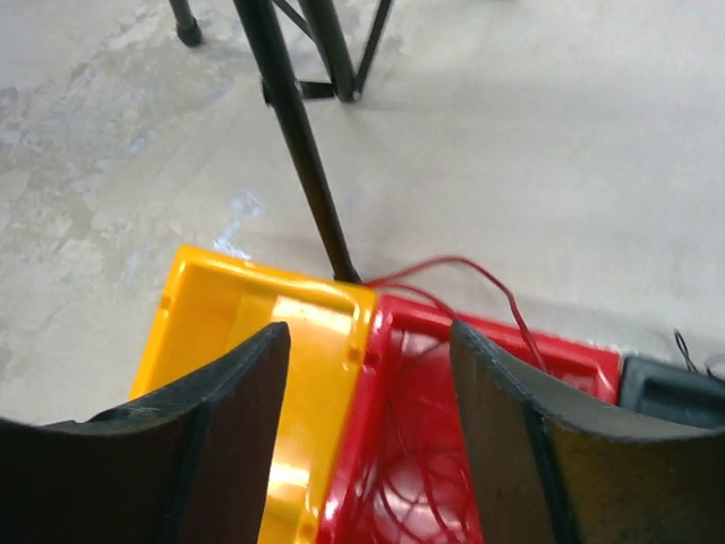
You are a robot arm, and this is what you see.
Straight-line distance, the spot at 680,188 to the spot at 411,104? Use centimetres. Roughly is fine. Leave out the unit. 19
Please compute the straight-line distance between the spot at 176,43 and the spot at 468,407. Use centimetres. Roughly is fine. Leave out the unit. 40
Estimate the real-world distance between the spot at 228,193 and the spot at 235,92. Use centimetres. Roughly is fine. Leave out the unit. 9
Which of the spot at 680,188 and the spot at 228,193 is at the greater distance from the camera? spot at 228,193
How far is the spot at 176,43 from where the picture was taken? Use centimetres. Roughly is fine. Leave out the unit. 38
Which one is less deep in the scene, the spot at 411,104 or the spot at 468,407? spot at 468,407
